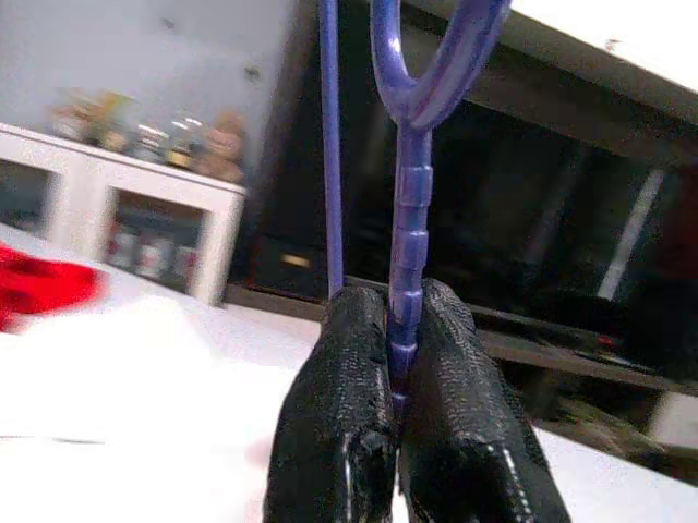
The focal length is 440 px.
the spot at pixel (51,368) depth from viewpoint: 31.0 cm
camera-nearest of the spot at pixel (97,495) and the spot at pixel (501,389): the spot at pixel (501,389)
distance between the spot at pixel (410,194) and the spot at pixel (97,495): 24.9 cm
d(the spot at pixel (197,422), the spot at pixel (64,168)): 98.5 cm
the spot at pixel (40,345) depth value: 33.6 cm
